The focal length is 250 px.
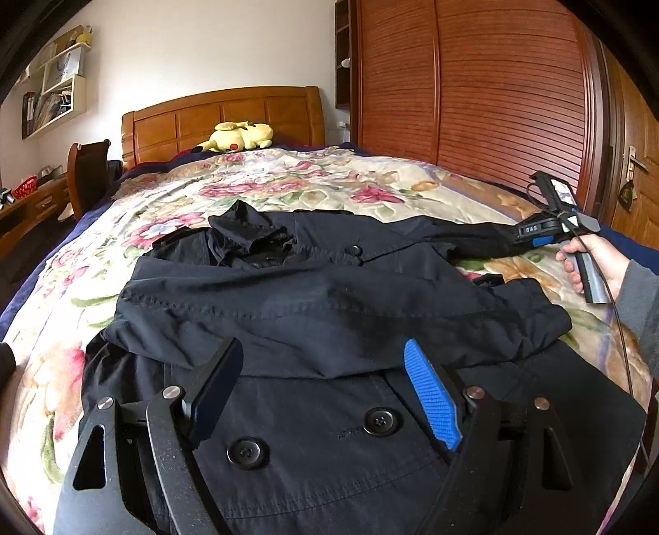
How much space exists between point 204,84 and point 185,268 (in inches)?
65.47

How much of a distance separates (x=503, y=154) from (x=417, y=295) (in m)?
0.793

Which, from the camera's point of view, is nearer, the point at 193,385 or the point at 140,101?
the point at 193,385

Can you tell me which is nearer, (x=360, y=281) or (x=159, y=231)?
(x=360, y=281)

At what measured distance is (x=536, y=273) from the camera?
0.306m

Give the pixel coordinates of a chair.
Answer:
(89, 173)

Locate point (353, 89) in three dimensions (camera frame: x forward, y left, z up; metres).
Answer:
(1.241, -0.192, 1.143)

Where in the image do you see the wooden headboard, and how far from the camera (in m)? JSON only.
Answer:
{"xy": [223, 115], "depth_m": 1.307}

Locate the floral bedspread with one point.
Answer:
(255, 181)

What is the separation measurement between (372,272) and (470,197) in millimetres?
479

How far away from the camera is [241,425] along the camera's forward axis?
0.144 meters

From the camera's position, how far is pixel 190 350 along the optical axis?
0.197m

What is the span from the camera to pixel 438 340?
19.1 cm

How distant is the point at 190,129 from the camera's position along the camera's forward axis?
1.256 meters

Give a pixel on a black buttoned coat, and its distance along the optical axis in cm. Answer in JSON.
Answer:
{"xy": [330, 313], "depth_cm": 22.0}

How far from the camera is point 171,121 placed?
3.879ft

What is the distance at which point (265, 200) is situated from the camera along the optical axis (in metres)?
0.601

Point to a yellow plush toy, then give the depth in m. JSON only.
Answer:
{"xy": [239, 138], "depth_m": 1.248}

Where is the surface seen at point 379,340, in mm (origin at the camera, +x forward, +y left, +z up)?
(190, -45, -50)

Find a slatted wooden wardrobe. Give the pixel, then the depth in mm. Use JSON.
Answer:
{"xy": [494, 95], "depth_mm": 555}

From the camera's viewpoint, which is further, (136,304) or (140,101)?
(140,101)

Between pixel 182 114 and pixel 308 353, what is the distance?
5.655ft

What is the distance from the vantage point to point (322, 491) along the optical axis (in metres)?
0.104
